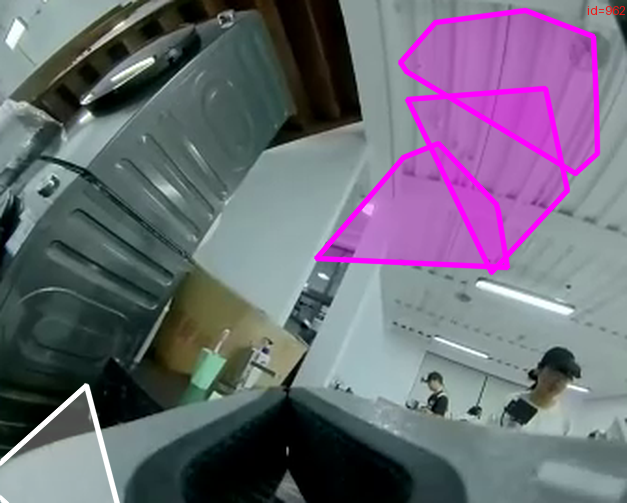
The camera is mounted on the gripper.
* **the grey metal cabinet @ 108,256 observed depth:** 0.65 m
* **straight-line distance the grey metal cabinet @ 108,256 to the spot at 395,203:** 2.45 m
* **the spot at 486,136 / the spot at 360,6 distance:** 1.29 m
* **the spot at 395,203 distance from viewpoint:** 2.65 m
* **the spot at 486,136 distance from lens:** 1.86 m
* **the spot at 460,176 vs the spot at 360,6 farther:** the spot at 460,176
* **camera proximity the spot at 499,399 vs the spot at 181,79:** the spot at 181,79
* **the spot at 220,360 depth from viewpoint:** 0.69 m
